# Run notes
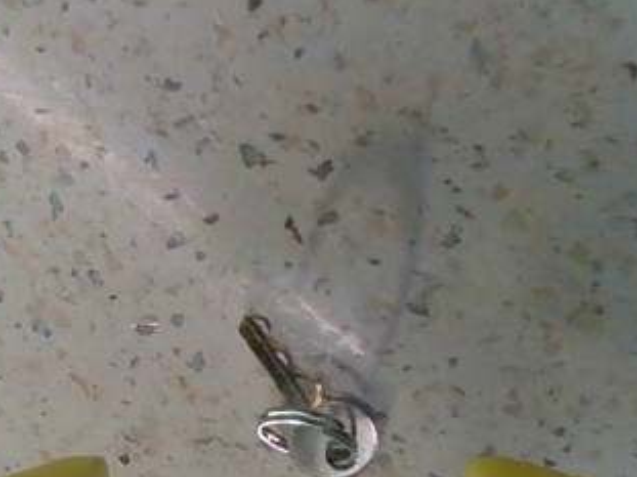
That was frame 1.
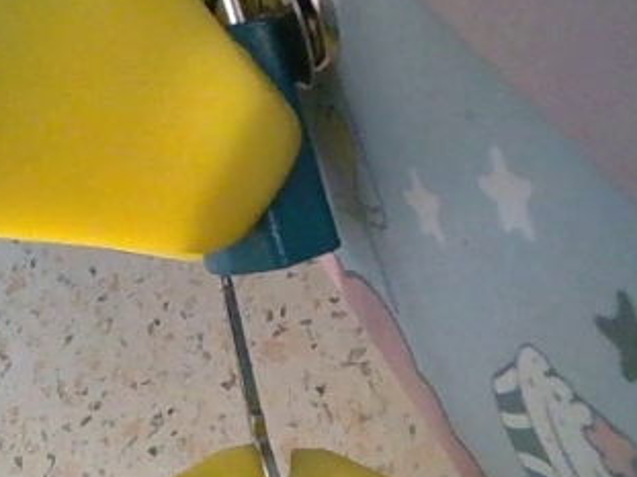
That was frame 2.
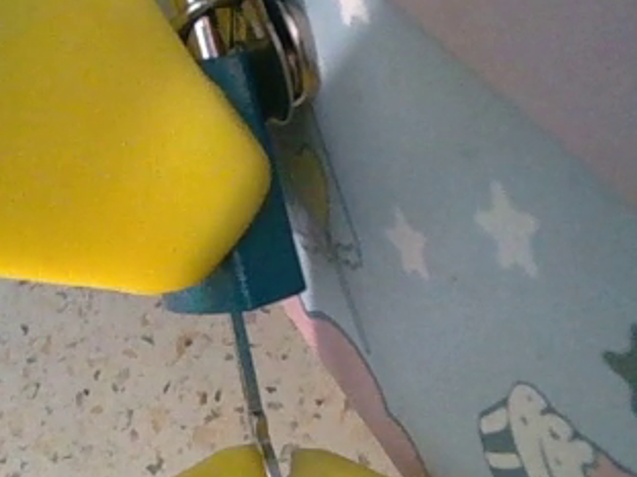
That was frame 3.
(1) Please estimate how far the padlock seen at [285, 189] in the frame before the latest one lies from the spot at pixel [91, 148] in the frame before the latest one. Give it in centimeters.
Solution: 2.3
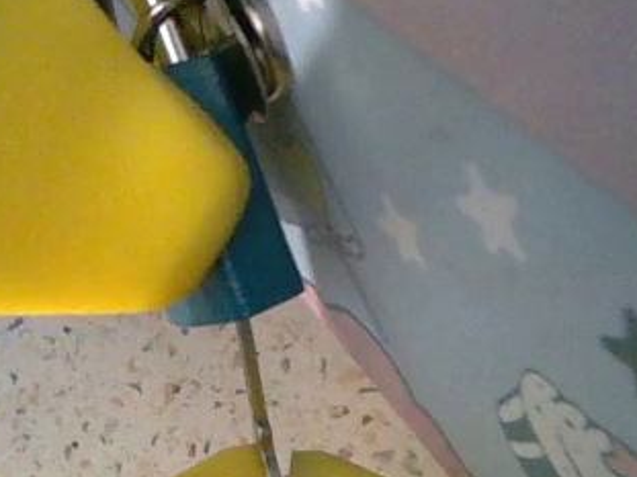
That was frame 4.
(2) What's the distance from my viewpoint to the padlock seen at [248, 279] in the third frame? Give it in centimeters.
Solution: 8.2
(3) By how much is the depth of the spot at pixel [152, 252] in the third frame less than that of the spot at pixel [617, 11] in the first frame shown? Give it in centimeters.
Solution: 2.4
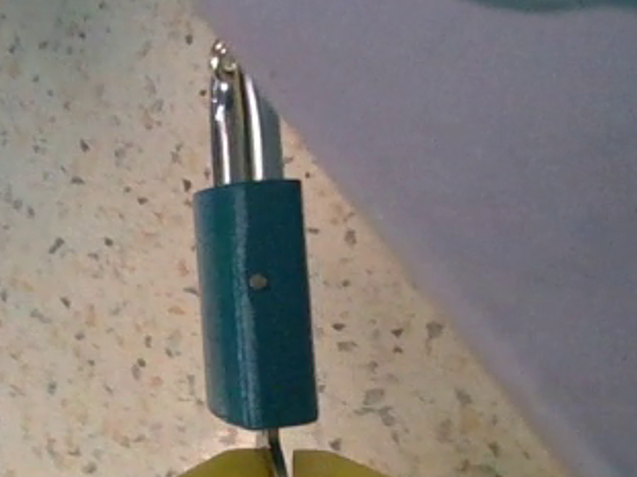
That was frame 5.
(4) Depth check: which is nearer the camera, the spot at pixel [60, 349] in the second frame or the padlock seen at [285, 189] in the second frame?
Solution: padlock seen at [285, 189] in the second frame
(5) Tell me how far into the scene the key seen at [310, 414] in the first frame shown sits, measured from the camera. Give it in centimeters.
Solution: 12.7
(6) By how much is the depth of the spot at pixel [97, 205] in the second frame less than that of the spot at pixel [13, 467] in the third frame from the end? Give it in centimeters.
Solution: 9.8
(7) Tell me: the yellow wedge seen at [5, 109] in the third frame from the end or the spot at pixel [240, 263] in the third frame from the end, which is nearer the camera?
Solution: yellow wedge seen at [5, 109] in the third frame from the end
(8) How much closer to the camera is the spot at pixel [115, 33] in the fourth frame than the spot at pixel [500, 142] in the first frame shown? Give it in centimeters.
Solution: 4.3
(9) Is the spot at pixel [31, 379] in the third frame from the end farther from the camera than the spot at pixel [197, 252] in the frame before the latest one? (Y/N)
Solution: Y
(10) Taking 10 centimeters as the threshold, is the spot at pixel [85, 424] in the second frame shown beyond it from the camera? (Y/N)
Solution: Y
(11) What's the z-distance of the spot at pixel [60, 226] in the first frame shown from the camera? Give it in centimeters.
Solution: 12.1
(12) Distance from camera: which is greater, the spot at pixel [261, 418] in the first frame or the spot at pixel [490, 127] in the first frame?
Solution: spot at pixel [261, 418] in the first frame
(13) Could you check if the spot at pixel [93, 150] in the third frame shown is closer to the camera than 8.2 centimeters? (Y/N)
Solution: Y
